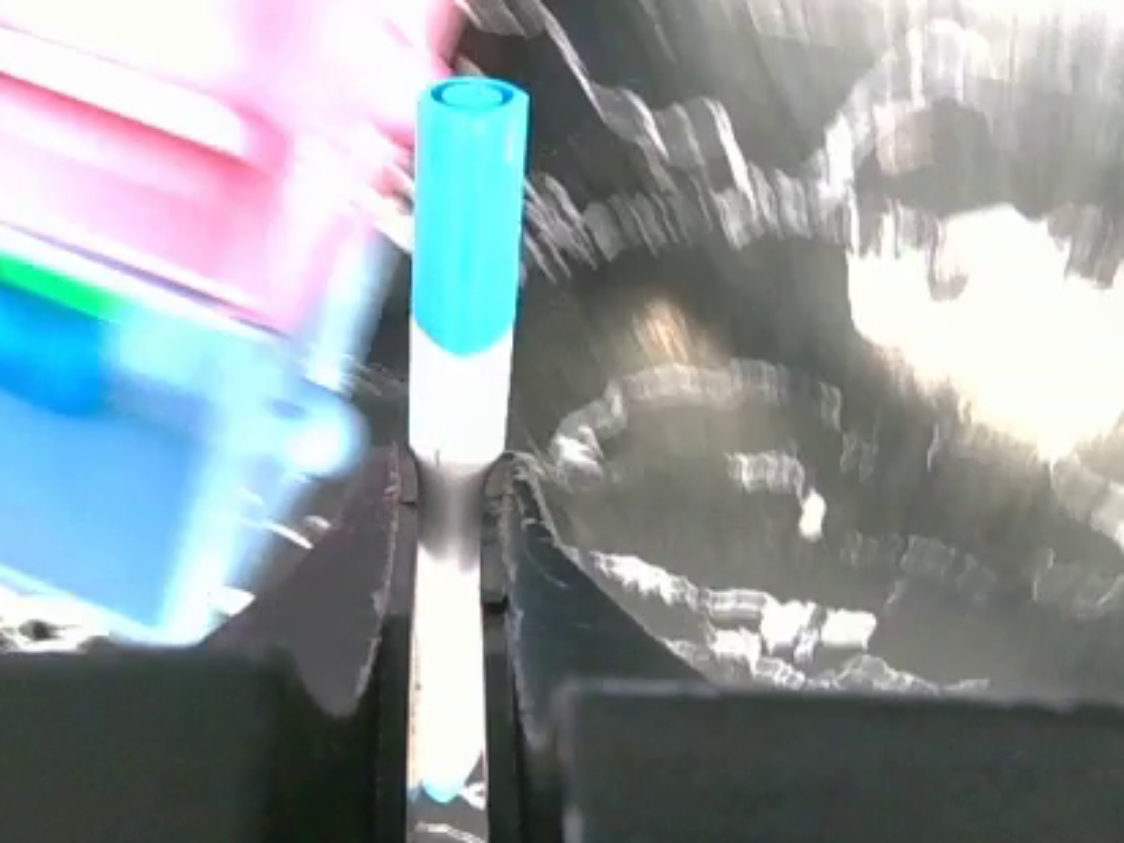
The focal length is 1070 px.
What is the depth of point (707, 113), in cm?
23.4
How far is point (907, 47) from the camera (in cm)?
22.3
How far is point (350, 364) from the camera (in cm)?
26.5
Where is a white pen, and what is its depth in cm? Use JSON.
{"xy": [473, 126], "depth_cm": 11.2}
